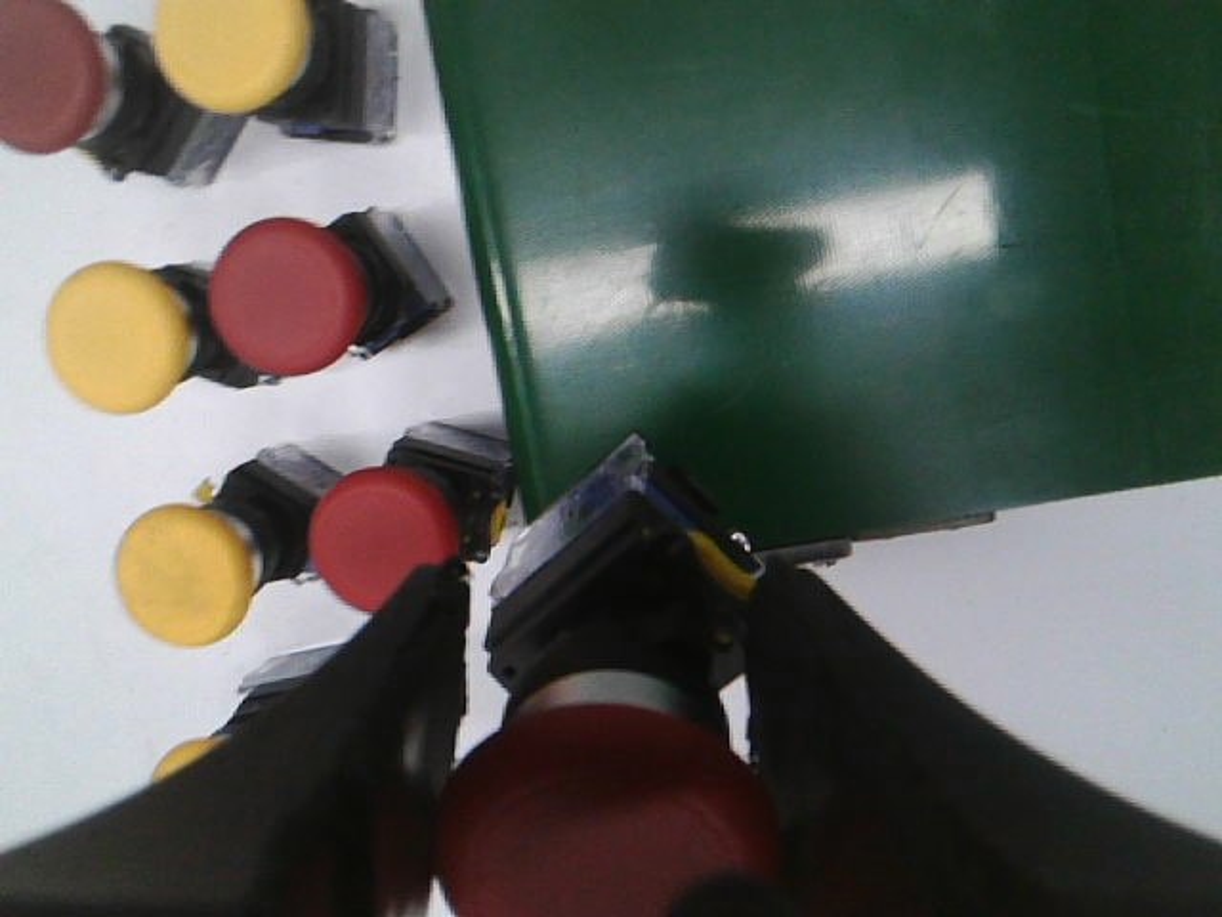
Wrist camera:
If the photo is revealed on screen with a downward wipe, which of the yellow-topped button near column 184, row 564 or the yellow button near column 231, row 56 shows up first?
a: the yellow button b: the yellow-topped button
a: the yellow button
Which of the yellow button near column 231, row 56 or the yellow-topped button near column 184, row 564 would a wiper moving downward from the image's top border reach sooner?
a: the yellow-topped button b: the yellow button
b: the yellow button
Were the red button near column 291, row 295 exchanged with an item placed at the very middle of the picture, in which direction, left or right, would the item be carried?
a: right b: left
b: left
